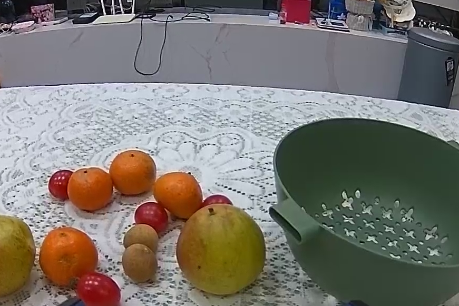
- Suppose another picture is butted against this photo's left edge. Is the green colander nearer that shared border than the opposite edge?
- no
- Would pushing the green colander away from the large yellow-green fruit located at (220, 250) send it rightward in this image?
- yes
